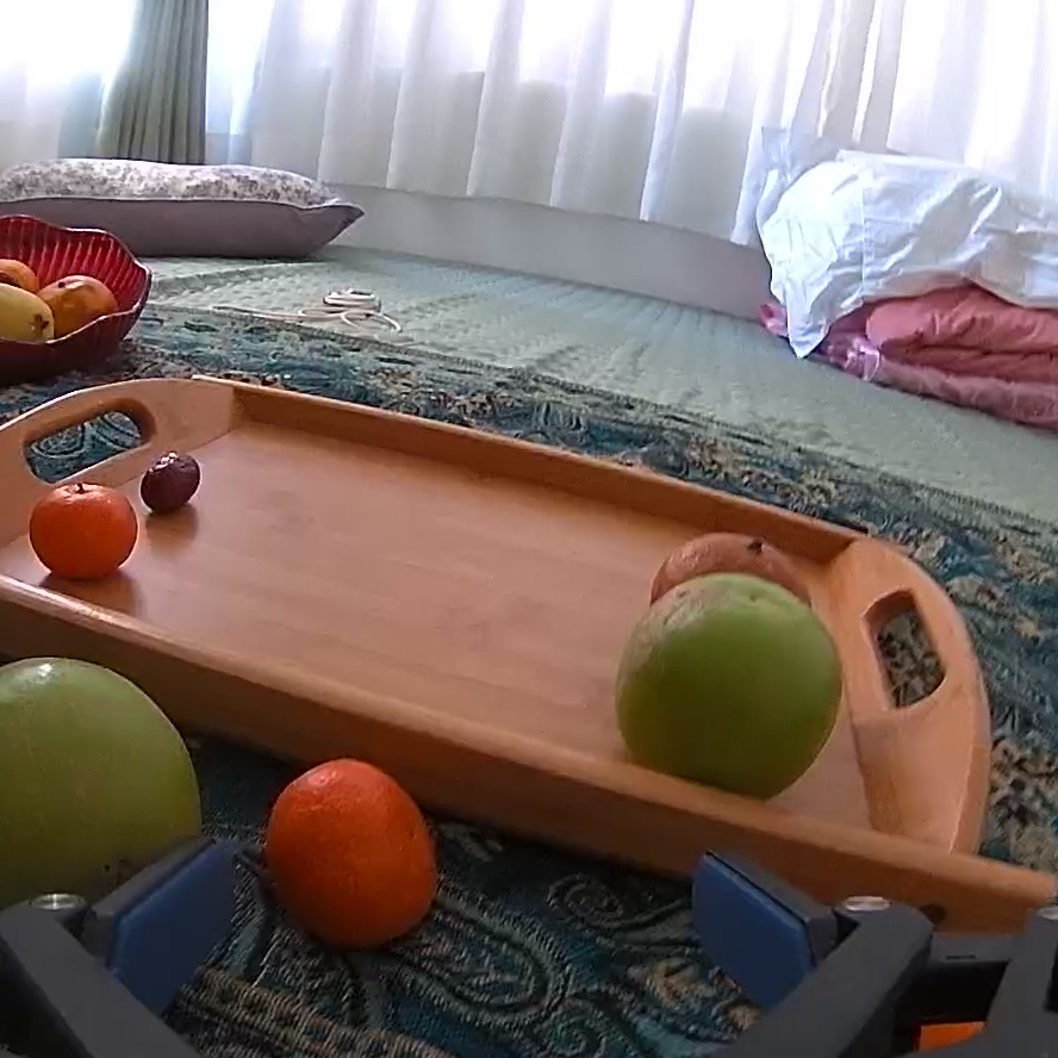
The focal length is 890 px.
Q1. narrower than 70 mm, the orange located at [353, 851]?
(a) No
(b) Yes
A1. b

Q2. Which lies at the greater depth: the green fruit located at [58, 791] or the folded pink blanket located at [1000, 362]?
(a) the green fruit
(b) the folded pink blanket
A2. b

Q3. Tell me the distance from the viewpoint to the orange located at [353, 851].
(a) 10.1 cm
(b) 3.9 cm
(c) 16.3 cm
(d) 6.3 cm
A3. c

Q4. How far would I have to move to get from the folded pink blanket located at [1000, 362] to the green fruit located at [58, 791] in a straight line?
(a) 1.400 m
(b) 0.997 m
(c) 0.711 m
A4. a

